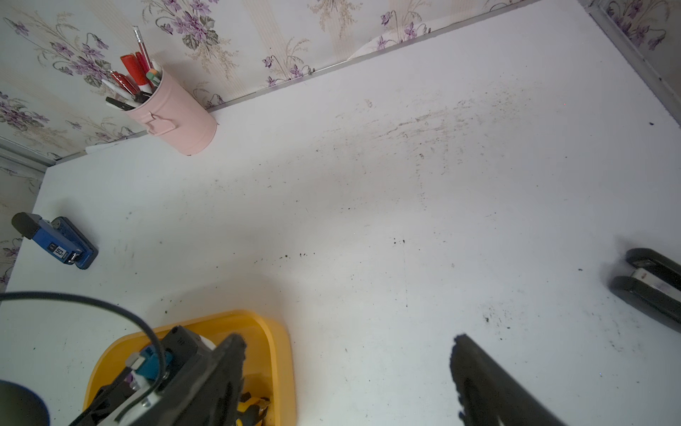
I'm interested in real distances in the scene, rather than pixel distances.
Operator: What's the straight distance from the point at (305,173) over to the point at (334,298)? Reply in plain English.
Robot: Best guess: 18.8 cm.
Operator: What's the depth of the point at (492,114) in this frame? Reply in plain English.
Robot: I'd say 35.3 cm.
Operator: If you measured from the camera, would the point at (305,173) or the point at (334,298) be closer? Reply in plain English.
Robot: It's the point at (334,298).
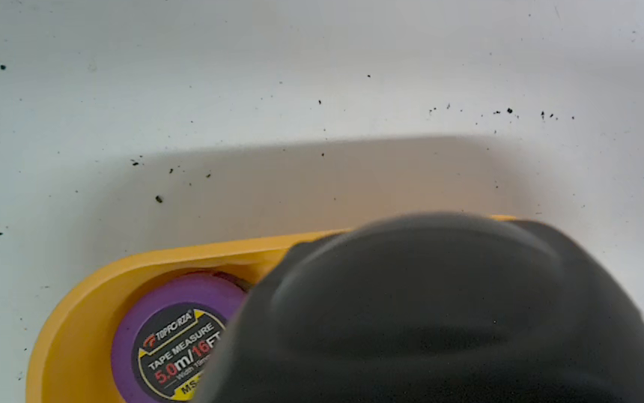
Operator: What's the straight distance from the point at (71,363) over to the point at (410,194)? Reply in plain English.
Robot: Best guess: 17.5 cm.
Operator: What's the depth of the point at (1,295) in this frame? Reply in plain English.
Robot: I'd say 30.5 cm.
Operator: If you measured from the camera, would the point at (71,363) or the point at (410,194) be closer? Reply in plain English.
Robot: It's the point at (71,363).
